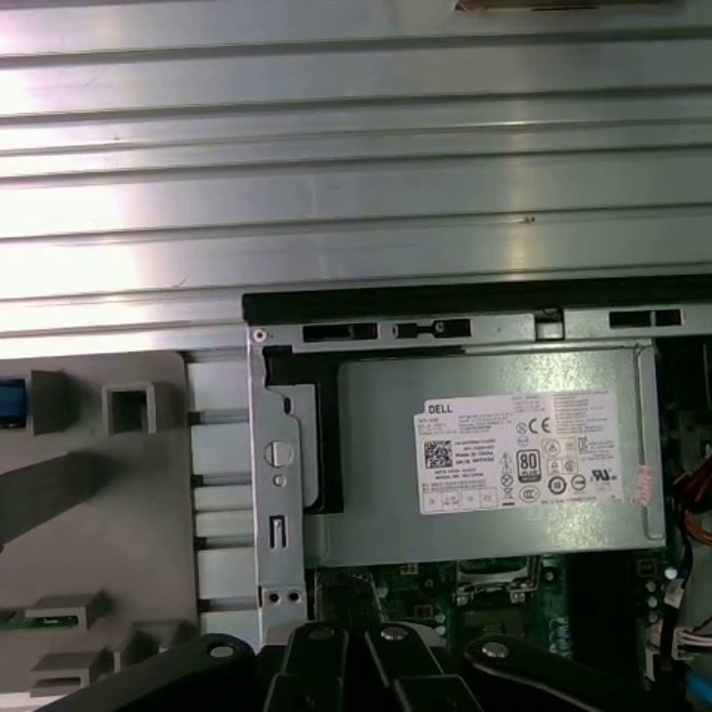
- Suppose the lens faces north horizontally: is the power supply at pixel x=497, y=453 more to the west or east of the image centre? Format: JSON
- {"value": "east"}
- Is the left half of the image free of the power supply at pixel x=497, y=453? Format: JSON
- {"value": "yes"}
